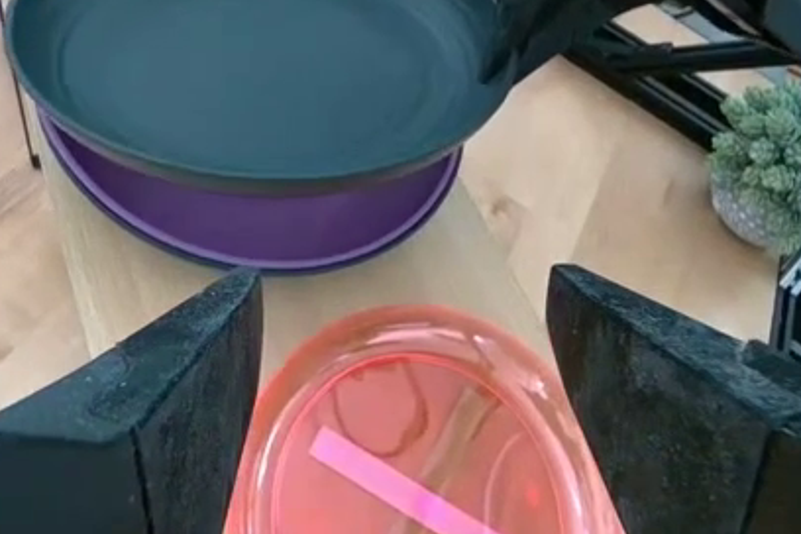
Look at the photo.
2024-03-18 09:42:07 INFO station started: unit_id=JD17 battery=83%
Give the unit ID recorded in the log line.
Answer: The unit ID is JD17.
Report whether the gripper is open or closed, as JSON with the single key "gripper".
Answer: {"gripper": "open"}
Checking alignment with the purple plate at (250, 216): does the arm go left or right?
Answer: Left.
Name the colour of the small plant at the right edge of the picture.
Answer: The plant is a pale, greyish green.
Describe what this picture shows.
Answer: Two dark gripper jaws are positioned around a translucent pink, round, plate-like item on a light wooden surface, with a purple dish beneath a dark teal pan behind it and a small potted plant to the right.
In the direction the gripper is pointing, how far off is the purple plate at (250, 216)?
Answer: Roughly 148 millimetres.
